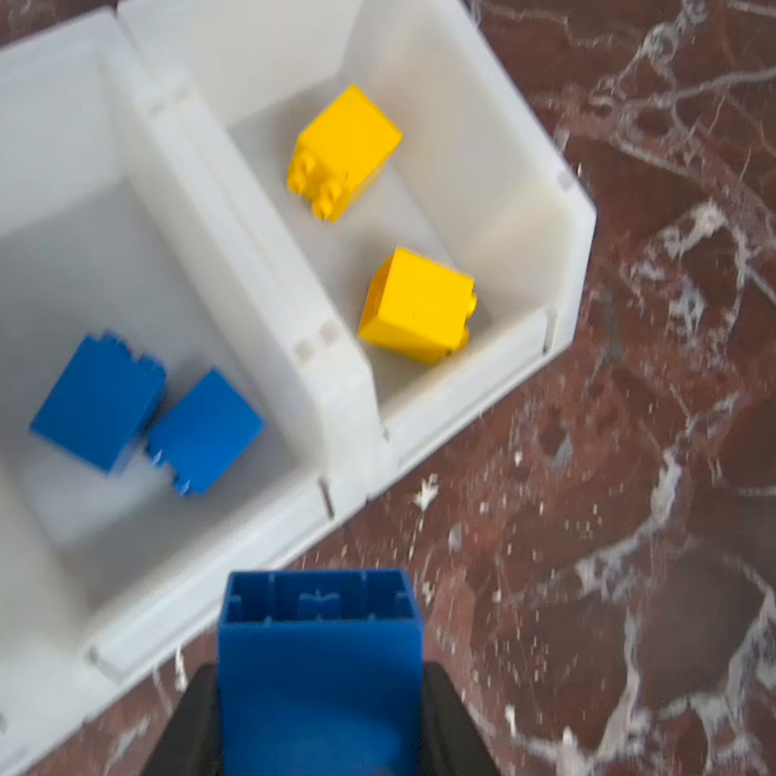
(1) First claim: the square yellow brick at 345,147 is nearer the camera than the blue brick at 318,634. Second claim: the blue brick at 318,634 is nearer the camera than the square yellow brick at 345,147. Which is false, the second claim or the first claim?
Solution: the first claim
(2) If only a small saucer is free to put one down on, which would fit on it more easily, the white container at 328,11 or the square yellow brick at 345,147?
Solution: the square yellow brick
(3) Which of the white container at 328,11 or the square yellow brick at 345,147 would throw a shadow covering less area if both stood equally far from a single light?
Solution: the square yellow brick
